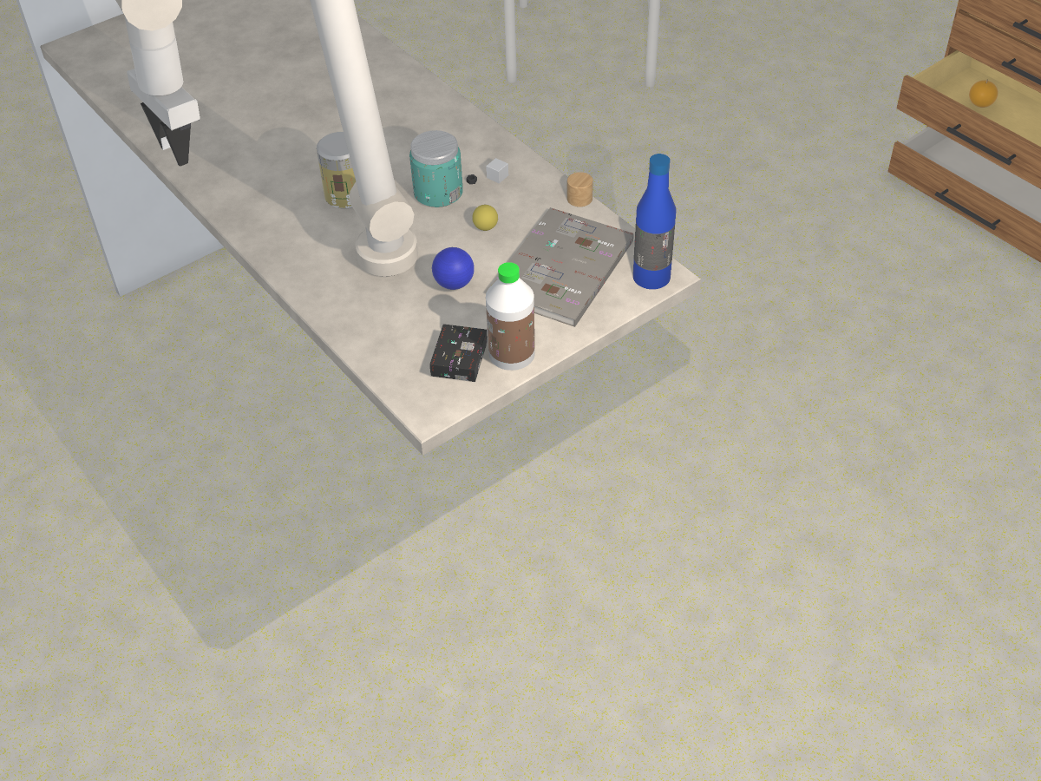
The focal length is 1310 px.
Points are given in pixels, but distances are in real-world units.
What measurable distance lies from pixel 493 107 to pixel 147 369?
3.986 feet

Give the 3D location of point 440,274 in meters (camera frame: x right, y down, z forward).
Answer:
(-0.125, -0.180, 2.037)

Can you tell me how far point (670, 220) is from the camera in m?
1.974

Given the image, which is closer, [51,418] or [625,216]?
[51,418]

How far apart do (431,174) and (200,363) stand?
0.990 m

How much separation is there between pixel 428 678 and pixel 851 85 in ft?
6.866

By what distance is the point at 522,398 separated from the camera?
282.3cm

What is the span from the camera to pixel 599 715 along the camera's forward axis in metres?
2.314

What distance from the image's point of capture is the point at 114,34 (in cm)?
259.5

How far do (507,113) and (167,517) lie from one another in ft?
4.904

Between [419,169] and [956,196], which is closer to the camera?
[419,169]

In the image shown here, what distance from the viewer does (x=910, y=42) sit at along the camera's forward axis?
3.697 m

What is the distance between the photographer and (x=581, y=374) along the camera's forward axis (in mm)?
2867

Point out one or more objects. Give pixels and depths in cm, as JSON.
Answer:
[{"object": "ball", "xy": [485, 217], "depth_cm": 214.1}, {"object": "jar", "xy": [435, 168], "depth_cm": 214.9}]

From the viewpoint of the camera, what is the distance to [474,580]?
2511 millimetres

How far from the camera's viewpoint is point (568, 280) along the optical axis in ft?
6.769

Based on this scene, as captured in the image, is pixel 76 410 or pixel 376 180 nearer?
pixel 376 180

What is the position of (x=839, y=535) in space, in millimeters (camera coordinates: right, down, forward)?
(623, 284, 2563)
